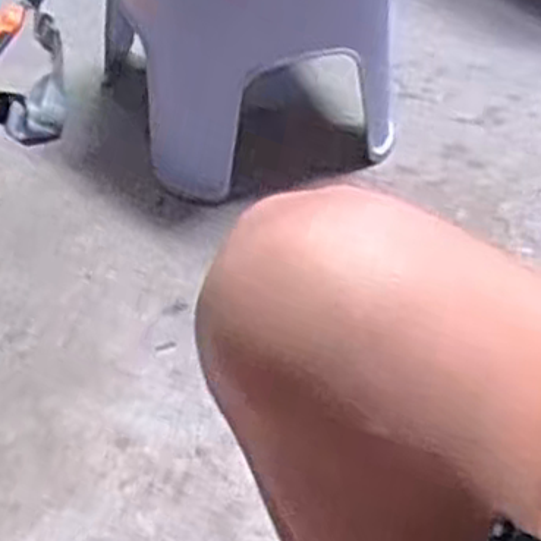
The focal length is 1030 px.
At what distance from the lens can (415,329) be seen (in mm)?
313

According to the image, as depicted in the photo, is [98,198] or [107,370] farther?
[98,198]

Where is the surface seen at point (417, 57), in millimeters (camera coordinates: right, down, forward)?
(163, -237, 1138)

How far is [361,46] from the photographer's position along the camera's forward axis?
95.8cm

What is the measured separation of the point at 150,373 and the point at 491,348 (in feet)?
1.840

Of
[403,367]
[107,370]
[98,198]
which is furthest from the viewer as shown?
[98,198]

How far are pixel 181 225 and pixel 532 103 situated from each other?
41.8 cm

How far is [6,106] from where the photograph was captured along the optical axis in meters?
1.075

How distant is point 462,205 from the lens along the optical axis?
99.9 cm

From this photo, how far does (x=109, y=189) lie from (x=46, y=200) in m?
0.061

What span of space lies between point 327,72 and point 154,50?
0.164 meters

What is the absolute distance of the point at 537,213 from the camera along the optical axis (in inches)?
38.68

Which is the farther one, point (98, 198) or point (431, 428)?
point (98, 198)

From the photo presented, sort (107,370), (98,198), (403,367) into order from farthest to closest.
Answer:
(98,198), (107,370), (403,367)

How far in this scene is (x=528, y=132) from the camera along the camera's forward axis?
3.504ft

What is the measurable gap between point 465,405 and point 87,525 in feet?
1.629

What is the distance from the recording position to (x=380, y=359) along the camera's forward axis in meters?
0.313

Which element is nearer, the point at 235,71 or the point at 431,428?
the point at 431,428

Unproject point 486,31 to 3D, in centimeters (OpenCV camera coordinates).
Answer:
(25.7, -28.5, 121.6)

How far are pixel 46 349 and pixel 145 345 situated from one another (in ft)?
0.271

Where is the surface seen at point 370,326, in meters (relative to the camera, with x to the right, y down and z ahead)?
(0.030, 0.017, 0.314)

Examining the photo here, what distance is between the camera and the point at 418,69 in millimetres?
1136

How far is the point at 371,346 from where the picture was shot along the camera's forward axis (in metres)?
0.314
